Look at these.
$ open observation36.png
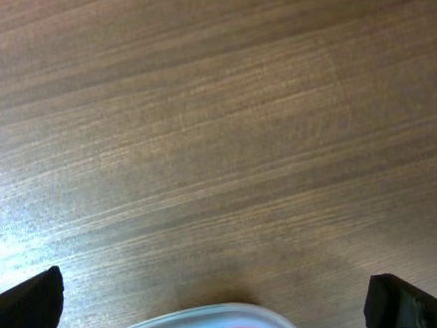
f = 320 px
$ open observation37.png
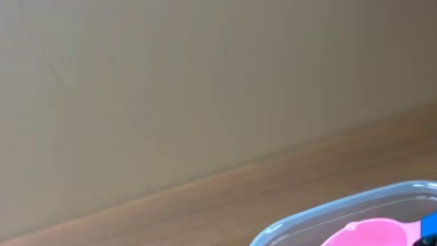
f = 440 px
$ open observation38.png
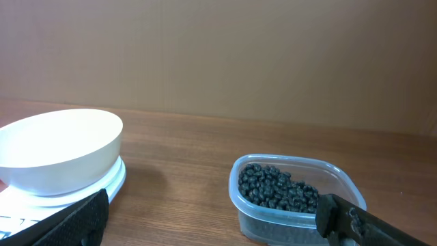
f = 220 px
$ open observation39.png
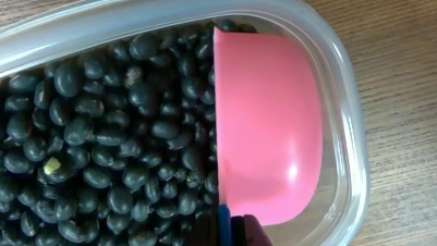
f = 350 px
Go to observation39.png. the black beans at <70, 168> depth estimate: 129 millimetres
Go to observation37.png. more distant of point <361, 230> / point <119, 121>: point <119, 121>
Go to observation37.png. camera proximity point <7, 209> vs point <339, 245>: point <339, 245>
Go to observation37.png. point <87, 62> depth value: 594 millimetres
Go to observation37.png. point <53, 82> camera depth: 603 millimetres
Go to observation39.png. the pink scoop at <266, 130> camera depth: 114 millimetres
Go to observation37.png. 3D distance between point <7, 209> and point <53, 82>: 215 millimetres
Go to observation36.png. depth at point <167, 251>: 246 millimetres
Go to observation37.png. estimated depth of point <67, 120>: 620 millimetres
